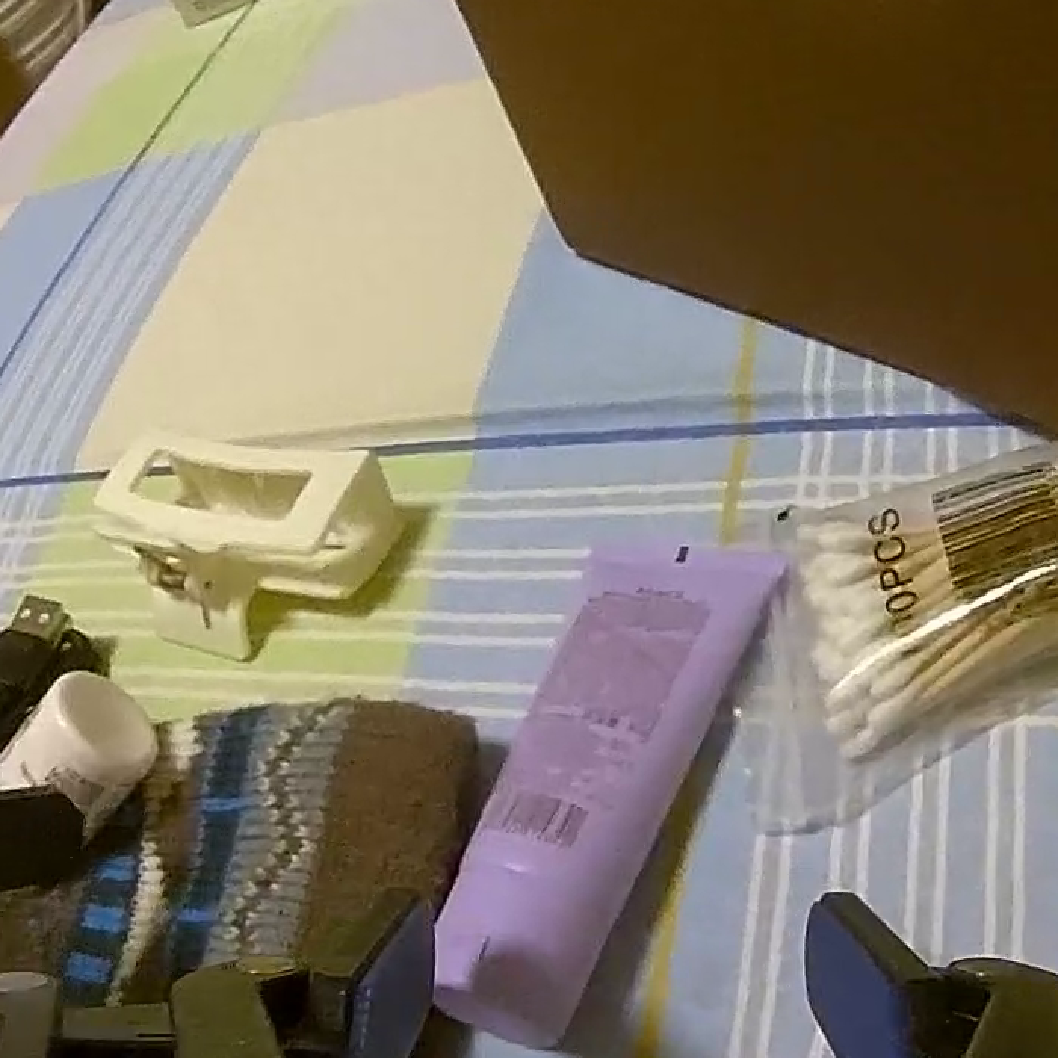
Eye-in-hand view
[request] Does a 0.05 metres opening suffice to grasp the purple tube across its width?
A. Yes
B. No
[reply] A
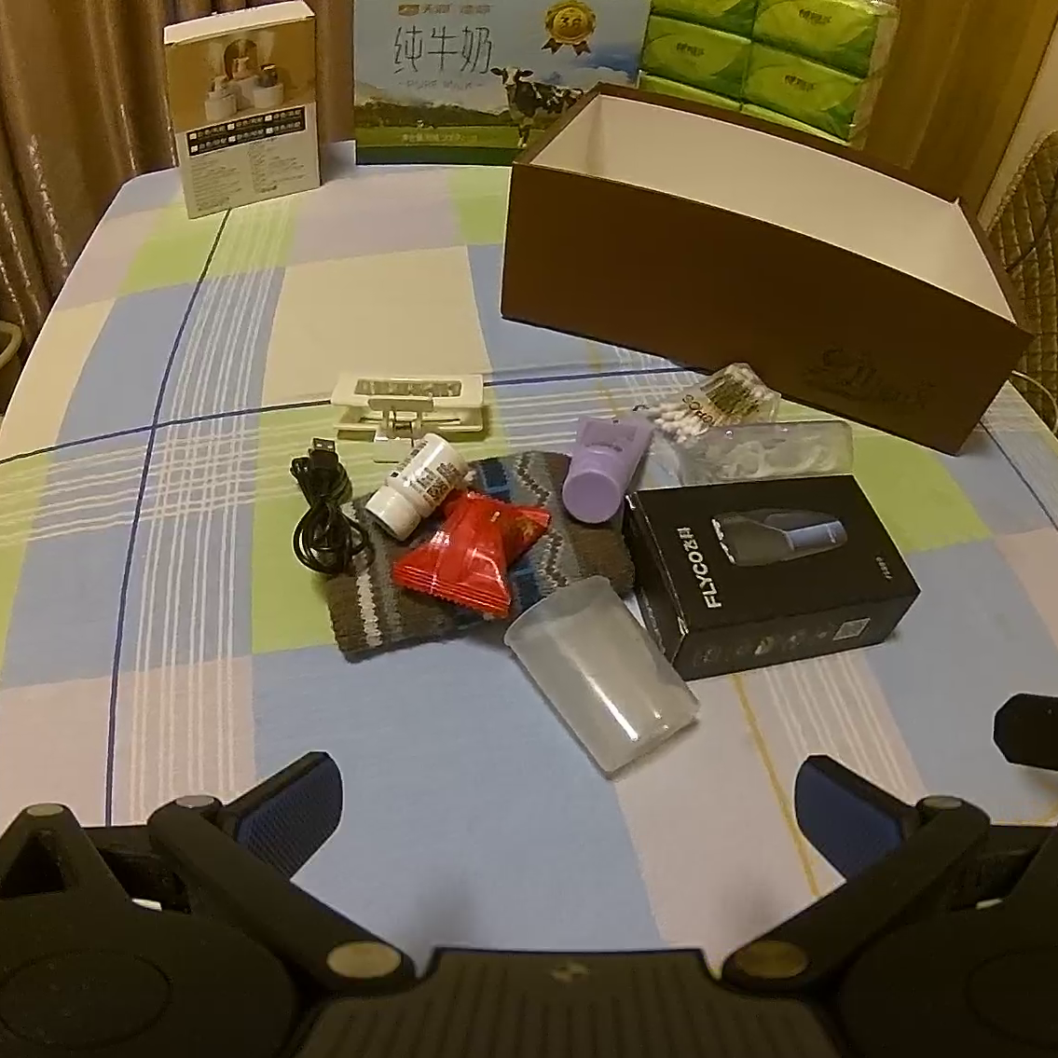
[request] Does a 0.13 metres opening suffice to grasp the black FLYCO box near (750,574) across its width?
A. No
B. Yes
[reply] B
